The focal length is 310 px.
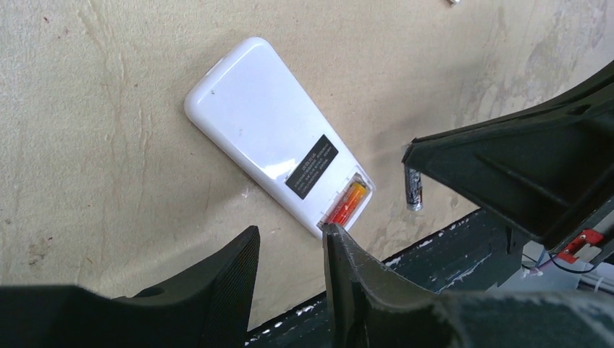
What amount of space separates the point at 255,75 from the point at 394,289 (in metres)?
0.118

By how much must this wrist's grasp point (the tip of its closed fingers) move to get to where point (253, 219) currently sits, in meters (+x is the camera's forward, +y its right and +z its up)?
(0.038, -0.027, -0.001)

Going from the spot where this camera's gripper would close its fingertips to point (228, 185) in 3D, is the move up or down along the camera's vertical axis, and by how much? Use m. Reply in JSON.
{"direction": "up", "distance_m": 0.020}

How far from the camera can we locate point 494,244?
14.84 inches

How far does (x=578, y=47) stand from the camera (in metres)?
0.419

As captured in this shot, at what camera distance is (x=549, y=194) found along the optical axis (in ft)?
0.503

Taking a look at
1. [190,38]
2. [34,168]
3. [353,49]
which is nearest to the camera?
[34,168]

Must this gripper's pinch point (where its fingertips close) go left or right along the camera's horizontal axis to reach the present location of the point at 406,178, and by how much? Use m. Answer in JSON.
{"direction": "right", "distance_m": 0.068}

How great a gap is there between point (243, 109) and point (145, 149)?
0.050 metres

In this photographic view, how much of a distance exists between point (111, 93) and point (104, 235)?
0.213 feet

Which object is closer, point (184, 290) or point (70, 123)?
point (184, 290)

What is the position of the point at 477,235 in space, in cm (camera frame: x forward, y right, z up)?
(35.2, 18.9, -6.7)

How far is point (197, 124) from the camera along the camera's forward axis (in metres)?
0.144

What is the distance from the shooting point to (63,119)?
4.99 inches

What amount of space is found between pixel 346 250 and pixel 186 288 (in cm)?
5.3

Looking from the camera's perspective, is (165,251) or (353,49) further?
(353,49)

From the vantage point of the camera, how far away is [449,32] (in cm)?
25.6

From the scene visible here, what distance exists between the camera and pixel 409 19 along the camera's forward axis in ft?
0.746

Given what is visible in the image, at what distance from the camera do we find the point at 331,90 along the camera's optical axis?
7.89 inches

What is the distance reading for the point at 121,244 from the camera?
148mm

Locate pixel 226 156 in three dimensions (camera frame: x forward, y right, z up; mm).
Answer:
(170, -46, 11)

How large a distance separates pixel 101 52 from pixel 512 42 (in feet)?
1.186

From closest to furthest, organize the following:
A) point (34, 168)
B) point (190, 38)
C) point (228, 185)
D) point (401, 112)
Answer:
point (34, 168), point (190, 38), point (228, 185), point (401, 112)

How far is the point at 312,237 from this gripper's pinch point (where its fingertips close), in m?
0.071

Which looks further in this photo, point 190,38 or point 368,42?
point 368,42

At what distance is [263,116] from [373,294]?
11.2cm

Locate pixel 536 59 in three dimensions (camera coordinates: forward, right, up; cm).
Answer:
(35.4, 25.9, 13.5)
